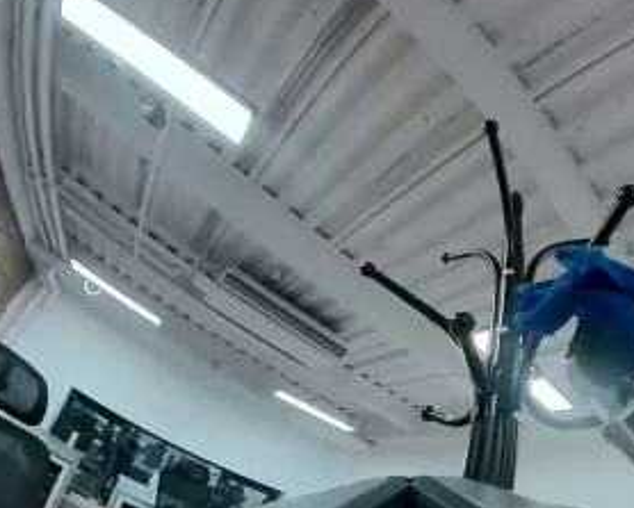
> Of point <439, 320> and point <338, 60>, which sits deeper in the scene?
point <338, 60>
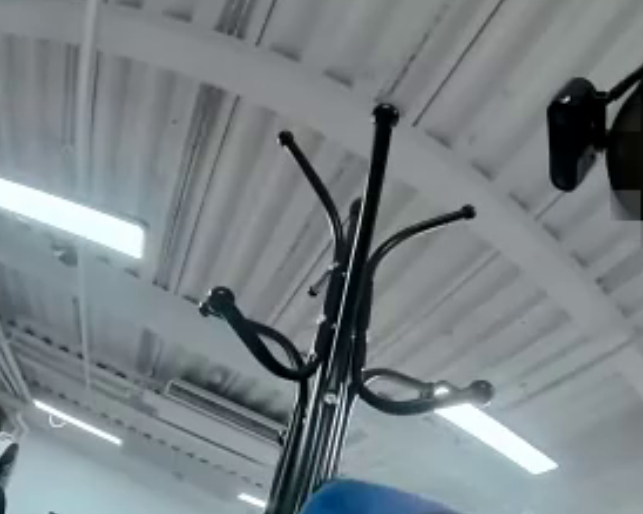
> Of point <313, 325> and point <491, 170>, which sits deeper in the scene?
point <313, 325>
